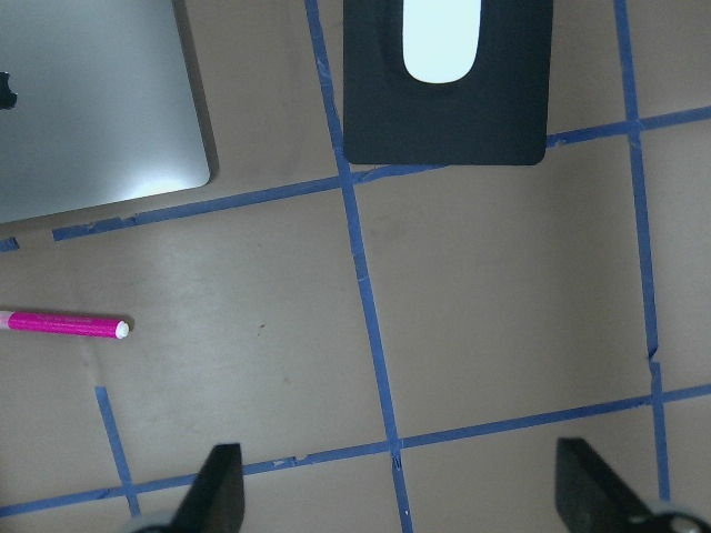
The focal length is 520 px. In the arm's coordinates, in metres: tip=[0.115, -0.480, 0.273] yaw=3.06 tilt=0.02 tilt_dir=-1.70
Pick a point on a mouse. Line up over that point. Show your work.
Mouse: pixel (443, 39)
Going straight down, the gripper lands at: (372, 302)
Error right in the image: about 0.056 m
Error up in the image: about 0.206 m
Image right, in the arm's axes = (cos(yaw), sin(yaw)) = (cos(3.06), sin(3.06)) = (-0.997, 0.082)
Image up, in the arm's axes = (-sin(yaw), cos(yaw)) = (-0.082, -0.997)
Move = error right * image right + error up * image up = 0.056 * (-0.997, 0.082) + 0.206 * (-0.082, -0.997) = (-0.073, -0.201) m
Goal = tip + move = (0.115, -0.480) + (-0.073, -0.201) = (0.042, -0.681) m
Length of the move = sqrt((-0.073)^2 + (-0.201)^2) = 0.214 m
Lined up before moving (within 0.02 m)? 0.214 >= 0.02, so no
